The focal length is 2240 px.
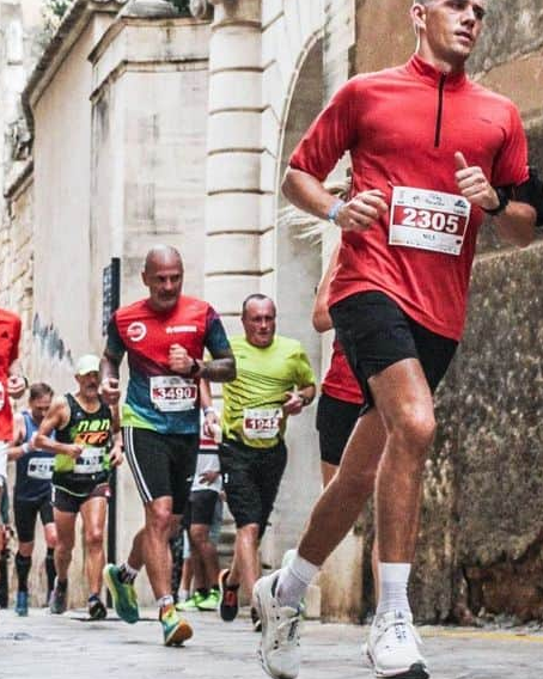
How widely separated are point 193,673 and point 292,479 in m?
9.68

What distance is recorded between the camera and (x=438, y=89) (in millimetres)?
6502

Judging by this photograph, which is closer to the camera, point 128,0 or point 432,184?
point 432,184

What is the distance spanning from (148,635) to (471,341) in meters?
2.76

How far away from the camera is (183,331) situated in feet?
34.2

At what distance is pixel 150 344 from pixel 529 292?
1.96 meters

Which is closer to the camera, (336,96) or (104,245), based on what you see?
(336,96)

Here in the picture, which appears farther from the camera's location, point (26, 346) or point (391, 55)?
point (26, 346)

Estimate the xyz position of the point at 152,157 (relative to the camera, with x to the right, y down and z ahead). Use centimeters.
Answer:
(-116, -177, 2171)

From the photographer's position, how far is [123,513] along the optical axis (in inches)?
814

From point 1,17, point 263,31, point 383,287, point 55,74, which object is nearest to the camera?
point 383,287

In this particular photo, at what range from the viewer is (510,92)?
963 cm

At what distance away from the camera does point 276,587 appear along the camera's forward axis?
6.55 metres

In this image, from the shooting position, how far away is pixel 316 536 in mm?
6560

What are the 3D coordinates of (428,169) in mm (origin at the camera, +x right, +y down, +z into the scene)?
(450, -488, 6391)

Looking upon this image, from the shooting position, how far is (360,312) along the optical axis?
6.28 m

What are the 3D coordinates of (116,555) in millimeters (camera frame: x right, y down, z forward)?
(-1433, 1995, 20822)

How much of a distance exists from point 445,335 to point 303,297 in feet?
35.7

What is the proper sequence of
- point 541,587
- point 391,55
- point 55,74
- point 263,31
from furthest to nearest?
1. point 55,74
2. point 263,31
3. point 391,55
4. point 541,587

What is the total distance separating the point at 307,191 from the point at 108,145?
52.8 feet

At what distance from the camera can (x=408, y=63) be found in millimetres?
6448

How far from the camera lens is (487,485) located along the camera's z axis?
31.4 feet

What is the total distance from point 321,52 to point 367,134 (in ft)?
32.8
